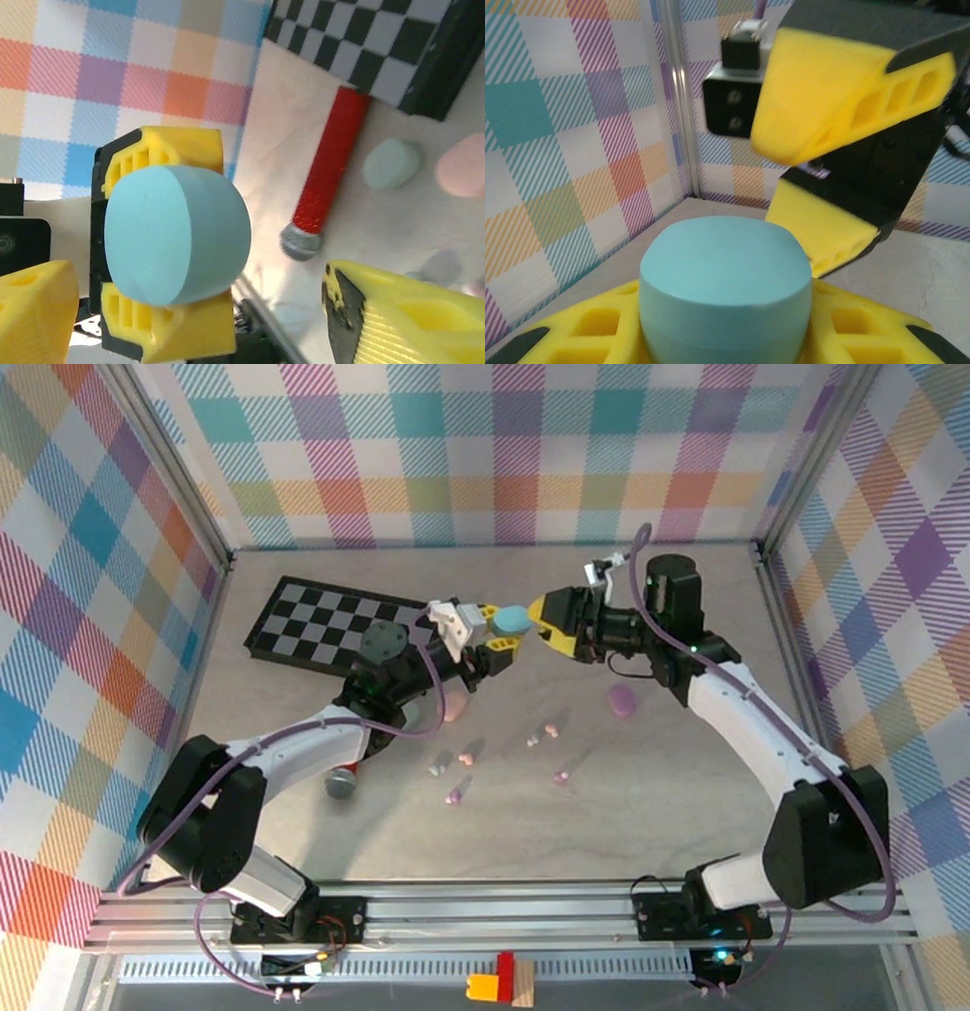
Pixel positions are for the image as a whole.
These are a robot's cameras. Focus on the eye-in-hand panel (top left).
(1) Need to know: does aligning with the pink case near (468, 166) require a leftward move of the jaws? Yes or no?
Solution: no
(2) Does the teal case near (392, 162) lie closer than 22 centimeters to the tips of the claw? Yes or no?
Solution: no
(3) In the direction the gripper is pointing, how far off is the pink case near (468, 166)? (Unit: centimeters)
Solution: About 18.6 centimeters.
